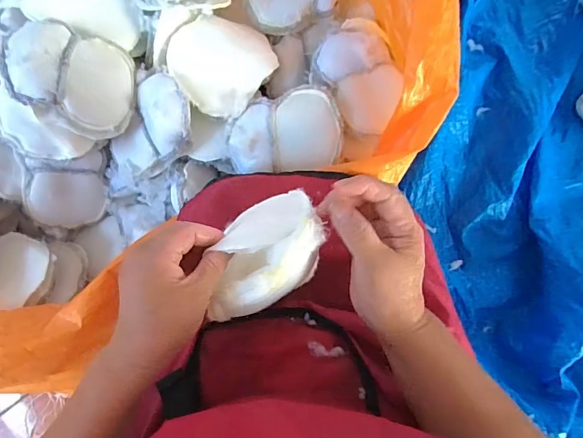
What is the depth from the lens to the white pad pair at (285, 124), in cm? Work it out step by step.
Edge pixels: (229, 136), (343, 135)
Real size parallel to the image plane ≈ 17.7 cm
Apparent size = √((343 − 229)² + (136 − 135)²) = 114 px
Focal length ≈ 400 px
Distance from the camera = focal length × real size / apparent size = 400 × 17.7 / 114 = 62.1 cm
